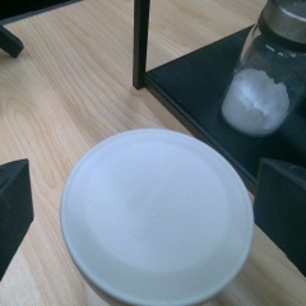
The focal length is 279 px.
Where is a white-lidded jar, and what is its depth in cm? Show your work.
Position in the image: (157, 213)
Endpoints: (60, 217), (253, 217)
Apparent size = 253 - 60 = 193 px
Real size ≈ 5.1 cm
Depth = focal length · real size / apparent size = 279 · 5.1 / 193 = 7.4 cm
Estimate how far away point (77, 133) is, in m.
0.258
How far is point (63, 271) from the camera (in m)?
0.188
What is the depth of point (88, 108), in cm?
27.6
